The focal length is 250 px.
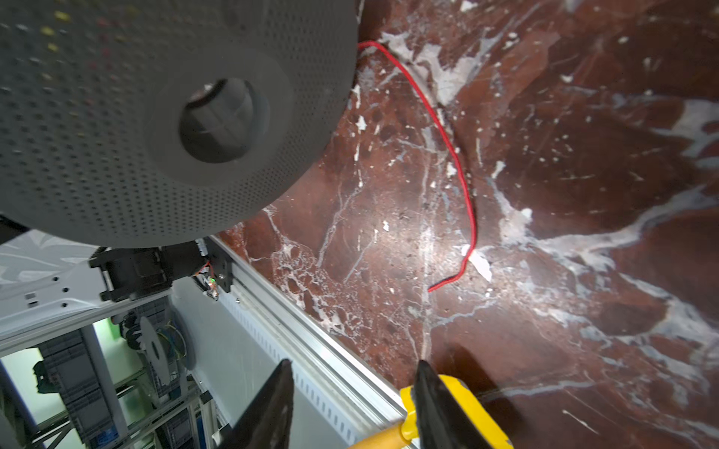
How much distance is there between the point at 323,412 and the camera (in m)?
0.340

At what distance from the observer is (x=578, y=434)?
15.7 cm

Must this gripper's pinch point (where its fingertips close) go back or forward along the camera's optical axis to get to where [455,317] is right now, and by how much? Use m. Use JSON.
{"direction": "forward", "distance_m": 0.098}

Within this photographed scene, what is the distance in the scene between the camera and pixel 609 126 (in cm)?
12.1

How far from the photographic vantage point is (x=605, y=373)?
0.142 meters

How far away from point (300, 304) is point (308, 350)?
0.209 ft

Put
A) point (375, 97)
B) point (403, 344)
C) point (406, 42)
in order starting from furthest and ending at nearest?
1. point (403, 344)
2. point (375, 97)
3. point (406, 42)

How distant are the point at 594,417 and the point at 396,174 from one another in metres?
0.187

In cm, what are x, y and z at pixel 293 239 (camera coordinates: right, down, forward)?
(-6.8, 1.5, 30.6)

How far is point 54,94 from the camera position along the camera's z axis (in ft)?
0.287

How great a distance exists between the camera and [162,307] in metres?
0.787

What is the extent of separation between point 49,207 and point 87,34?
0.074 m

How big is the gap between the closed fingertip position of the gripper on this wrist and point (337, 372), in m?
0.244

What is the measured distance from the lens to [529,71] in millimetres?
135

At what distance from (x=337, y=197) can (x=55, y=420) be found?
3.372 meters

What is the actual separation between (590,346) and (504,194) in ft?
0.306

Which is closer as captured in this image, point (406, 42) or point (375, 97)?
point (406, 42)

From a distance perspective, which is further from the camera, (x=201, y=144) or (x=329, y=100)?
(x=329, y=100)

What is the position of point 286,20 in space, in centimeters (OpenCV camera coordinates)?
(-3.1, -9.4, 12.3)

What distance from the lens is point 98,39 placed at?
0.085 m

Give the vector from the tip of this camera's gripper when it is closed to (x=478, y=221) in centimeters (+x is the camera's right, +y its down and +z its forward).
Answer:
(8.6, -5.3, 7.4)

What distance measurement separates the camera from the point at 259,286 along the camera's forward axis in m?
0.392

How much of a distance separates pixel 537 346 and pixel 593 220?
81 mm

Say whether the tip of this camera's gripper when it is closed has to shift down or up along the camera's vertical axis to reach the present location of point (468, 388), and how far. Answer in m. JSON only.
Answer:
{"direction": "down", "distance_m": 0.068}

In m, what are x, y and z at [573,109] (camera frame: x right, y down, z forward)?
(0.113, -0.055, 0.128)

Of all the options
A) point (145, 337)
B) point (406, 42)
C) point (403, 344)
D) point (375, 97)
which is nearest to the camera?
point (406, 42)
